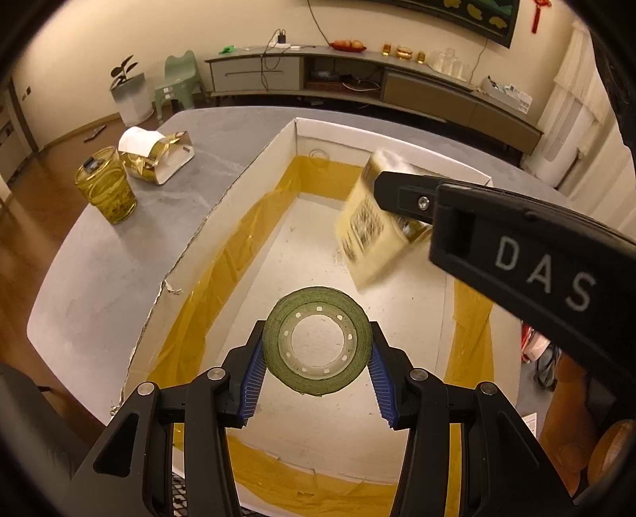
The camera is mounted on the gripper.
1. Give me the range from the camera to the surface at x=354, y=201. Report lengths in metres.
0.139 metres
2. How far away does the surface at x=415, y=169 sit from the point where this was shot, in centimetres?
22.9 centimetres
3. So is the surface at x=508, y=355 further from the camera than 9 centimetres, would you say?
yes
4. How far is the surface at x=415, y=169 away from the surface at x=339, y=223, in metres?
0.137 metres
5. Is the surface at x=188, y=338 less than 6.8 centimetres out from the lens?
no
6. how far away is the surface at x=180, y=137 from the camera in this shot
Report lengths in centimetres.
34.4 centimetres
